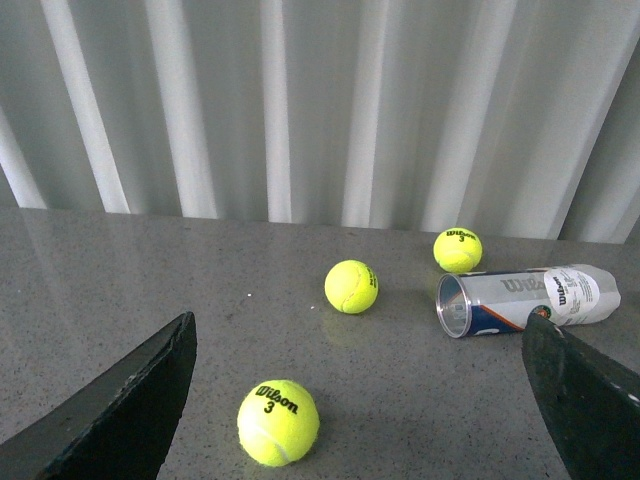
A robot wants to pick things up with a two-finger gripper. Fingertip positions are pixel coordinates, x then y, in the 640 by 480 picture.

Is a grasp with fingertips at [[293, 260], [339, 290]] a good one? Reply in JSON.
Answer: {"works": false, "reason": "finger_hits_object"}

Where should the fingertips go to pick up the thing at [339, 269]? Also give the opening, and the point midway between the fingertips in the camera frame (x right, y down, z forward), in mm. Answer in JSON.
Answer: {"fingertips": [[322, 290], [379, 285]], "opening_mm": 75, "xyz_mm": [40, 53, 502]}

